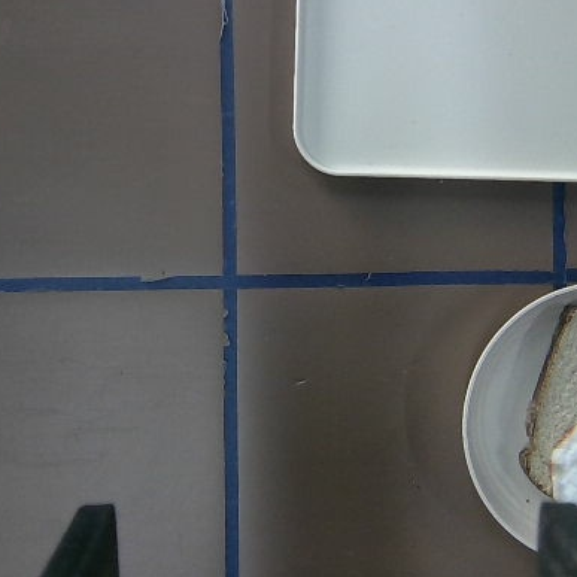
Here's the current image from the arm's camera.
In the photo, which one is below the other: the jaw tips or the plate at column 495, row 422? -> The jaw tips.
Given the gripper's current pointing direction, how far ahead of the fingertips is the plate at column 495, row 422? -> 32.8 cm.
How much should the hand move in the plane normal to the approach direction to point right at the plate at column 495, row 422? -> Right by 15.1 cm, then down by 8.5 cm.
